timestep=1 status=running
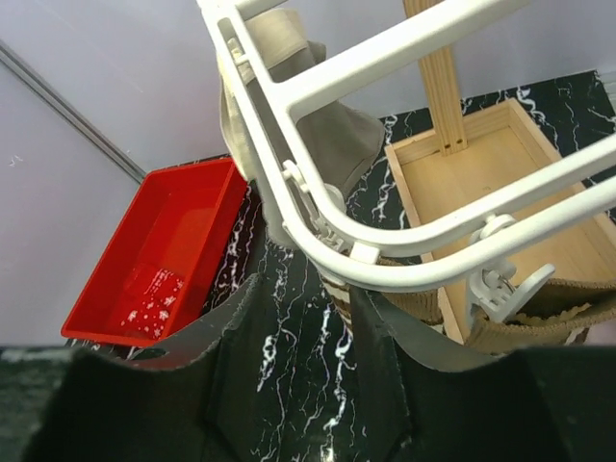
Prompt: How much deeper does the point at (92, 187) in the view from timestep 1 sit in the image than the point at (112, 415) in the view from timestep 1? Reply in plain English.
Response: It's 948 mm deeper.

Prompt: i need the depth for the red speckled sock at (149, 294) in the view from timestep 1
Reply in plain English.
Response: It's 787 mm away.

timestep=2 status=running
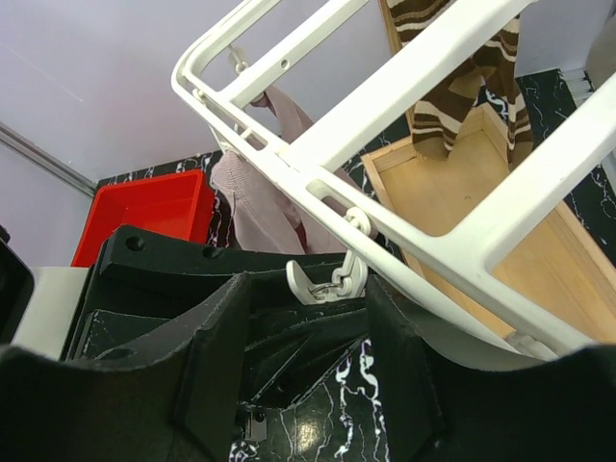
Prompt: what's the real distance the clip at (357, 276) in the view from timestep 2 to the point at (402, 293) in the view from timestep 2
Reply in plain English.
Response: roughly 41 mm

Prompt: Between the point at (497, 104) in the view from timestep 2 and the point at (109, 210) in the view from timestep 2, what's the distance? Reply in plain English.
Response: Around 854 mm.

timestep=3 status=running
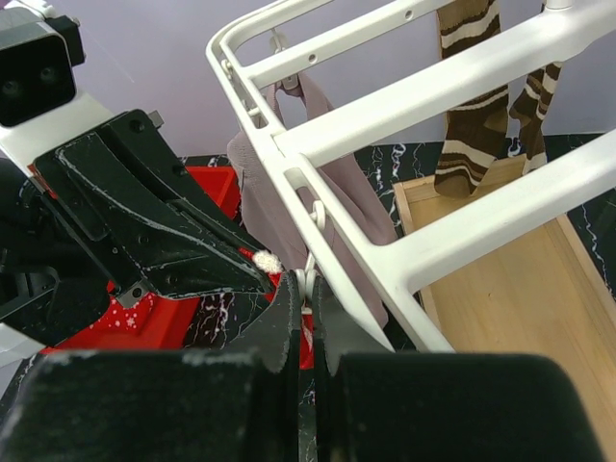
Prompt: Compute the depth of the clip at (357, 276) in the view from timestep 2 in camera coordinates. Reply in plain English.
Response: 159 mm or so.

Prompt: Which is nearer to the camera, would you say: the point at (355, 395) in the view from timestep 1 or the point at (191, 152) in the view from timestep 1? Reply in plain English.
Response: The point at (355, 395) in the view from timestep 1.

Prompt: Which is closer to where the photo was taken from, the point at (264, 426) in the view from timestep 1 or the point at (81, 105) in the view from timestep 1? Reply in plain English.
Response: The point at (264, 426) in the view from timestep 1, by the look of it.

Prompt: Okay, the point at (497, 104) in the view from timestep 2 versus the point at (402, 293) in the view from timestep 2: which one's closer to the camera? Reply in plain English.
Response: The point at (402, 293) in the view from timestep 2, it seems.

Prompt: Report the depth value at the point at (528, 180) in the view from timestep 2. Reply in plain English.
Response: Somewhere near 130 mm.

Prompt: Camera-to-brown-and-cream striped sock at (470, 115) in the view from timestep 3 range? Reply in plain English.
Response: Roughly 506 mm from the viewpoint.

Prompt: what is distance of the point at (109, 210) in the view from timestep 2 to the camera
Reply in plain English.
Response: The camera is 869 mm from the point at (109, 210) in the view from timestep 2.

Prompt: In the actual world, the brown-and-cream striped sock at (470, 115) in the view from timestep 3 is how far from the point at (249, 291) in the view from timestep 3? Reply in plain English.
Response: They're about 439 mm apart.

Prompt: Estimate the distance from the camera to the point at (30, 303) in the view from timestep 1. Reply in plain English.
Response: I'd say 827 mm.

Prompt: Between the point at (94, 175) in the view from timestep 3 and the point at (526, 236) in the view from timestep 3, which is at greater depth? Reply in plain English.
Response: The point at (526, 236) in the view from timestep 3 is the farther one.

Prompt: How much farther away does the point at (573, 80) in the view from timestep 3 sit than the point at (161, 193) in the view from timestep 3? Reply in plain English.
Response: Around 406 mm deeper.

